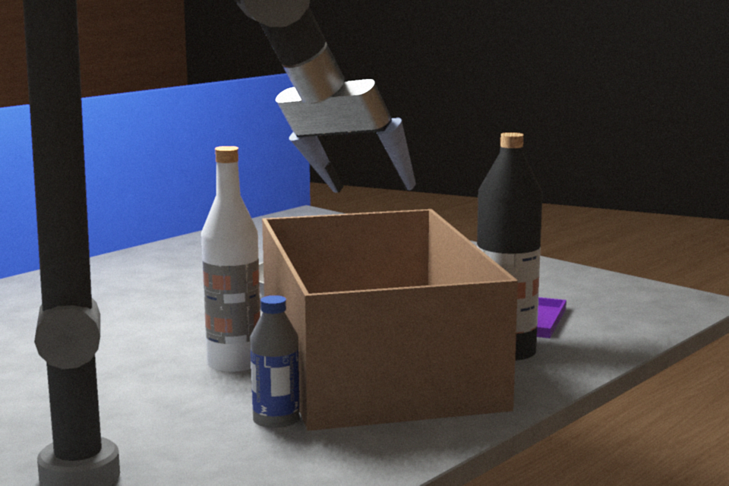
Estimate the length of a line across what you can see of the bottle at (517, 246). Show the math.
Physical span ~ 8.6 cm
Opposite edges: (477, 245), (540, 247)
Span in the image = sqrt((540 - 477)**2 + (247 - 245)**2) = 63 px
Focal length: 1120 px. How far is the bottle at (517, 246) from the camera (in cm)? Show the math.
Depth = focal length * physical span / span in the image = 1120 * 8.6 / 63 = 152.9 cm
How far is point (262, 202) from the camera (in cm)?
237.2
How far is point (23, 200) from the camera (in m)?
1.946
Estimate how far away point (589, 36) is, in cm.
484.8
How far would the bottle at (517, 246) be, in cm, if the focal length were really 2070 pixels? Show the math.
Depth = focal length * physical span / span in the image = 2070 * 8.6 / 63 = 282.6 cm
